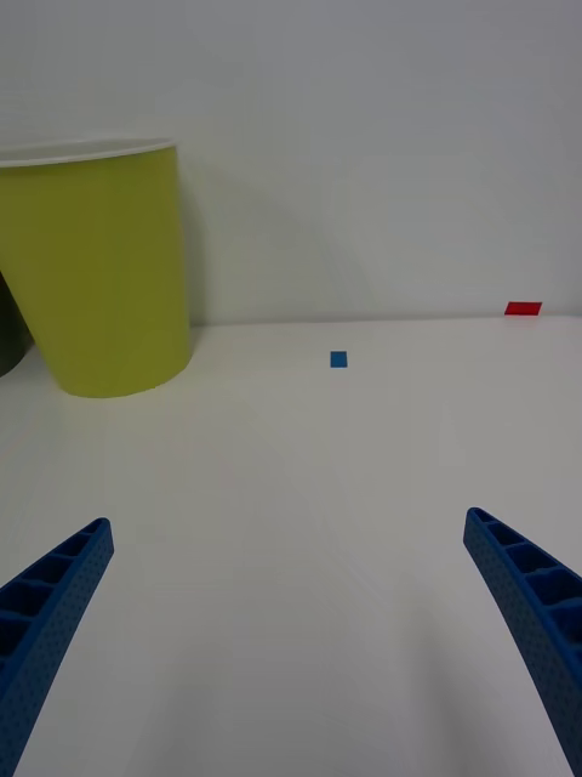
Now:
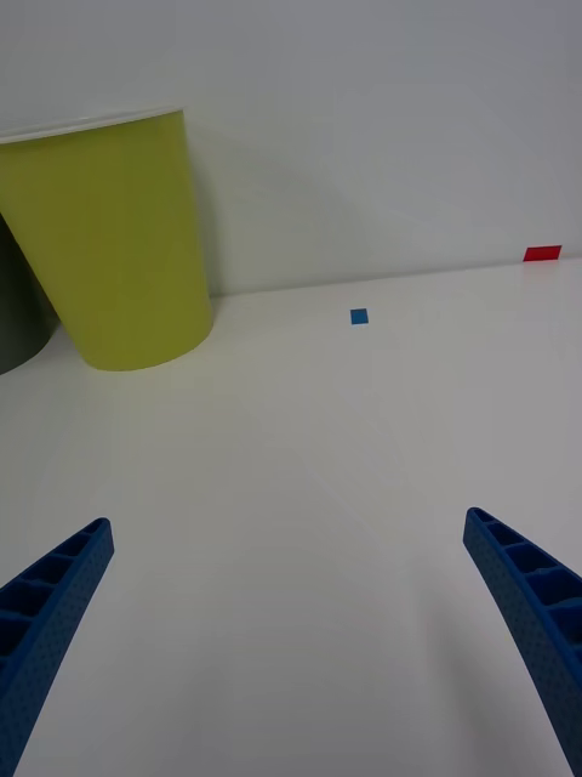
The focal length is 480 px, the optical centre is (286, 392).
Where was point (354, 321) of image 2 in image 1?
[333, 363]
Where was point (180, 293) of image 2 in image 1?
[161, 324]
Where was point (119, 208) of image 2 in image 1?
[104, 239]
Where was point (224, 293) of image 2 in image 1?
[205, 323]
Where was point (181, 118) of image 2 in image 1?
[174, 153]
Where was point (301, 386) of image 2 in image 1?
[275, 429]
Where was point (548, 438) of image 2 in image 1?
[517, 504]
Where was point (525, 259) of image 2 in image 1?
[506, 312]
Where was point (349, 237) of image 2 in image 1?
[336, 278]
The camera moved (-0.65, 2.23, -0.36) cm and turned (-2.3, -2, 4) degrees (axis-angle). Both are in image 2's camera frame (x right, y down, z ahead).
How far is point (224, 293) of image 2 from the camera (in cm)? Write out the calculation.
Same point in image 1: (205, 323)
Lens distortion: small
With the camera's turn undone = (205, 323) rotated by (2.3, 2, -4) degrees = (216, 309)
Shift in y = 309 - 293 = 16 px
Pixels from centre = 309 - 392 = -83 px
Depth = (focal length · move down - pixels from centre · move ahead) / shift = (480 · 2.23 - (-83) · (-0.36)) / 16 = (1070.4 - 29.88) / 16 = 1040.52 / 16 = 65.0 cm
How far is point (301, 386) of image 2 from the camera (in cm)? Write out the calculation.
Same point in image 1: (275, 429)
Lens distortion: small
With the camera's turn undone = (275, 429) rotated by (2.3, 2, -4) degrees = (294, 410)
Shift in y = 410 - 386 = 24 px
Pixels from centre = 410 - 392 = 18 px
Depth = (focal length · move down - pixels from centre · move ahead) / shift = (480 · 2.23 - 18 · (-0.36)) / 24 = (1070.4 - (-6.48)) / 24 = 1076.88 / 24 = 44.9 cm
